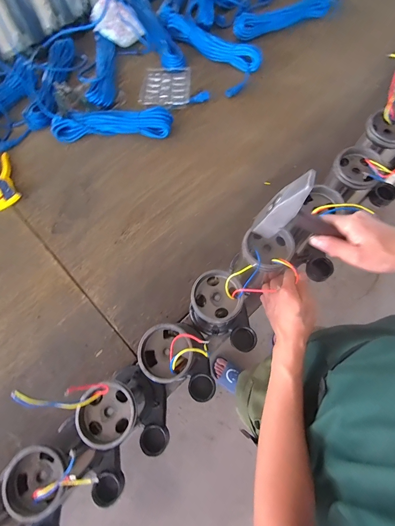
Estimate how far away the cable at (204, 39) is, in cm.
88.1
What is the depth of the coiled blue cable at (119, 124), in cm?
78.3
